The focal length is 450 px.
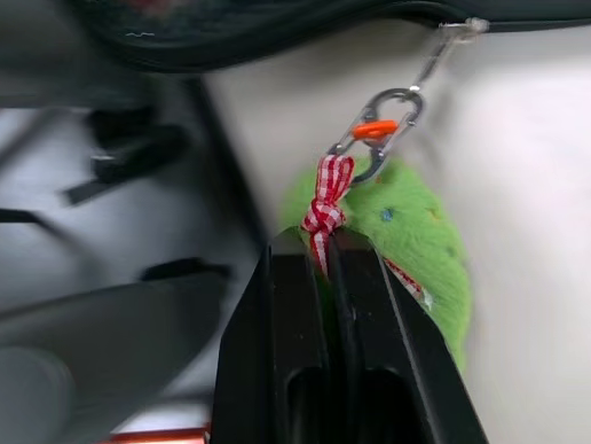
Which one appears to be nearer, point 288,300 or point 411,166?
point 288,300

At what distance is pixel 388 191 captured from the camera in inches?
4.46

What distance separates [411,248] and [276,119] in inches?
1.92

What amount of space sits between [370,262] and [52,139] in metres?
0.859

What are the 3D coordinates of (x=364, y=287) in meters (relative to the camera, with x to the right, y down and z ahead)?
(0.011, 0.010, 0.073)

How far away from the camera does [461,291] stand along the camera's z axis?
4.44 inches

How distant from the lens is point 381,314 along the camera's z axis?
0.225ft

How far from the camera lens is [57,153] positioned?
794 millimetres

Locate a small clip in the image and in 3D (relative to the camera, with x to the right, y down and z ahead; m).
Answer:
(379, 126), at (0.021, -0.024, 0.112)

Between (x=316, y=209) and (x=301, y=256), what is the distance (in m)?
0.017

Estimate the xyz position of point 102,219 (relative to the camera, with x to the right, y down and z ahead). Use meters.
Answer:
(-0.349, -0.004, 0.800)

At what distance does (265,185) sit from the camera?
0.397 feet

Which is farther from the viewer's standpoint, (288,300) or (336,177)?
(336,177)

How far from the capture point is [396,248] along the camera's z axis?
0.335 ft

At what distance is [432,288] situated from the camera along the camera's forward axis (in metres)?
0.106

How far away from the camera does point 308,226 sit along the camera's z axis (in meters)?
0.093

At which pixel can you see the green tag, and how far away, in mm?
[418,238], 106 mm
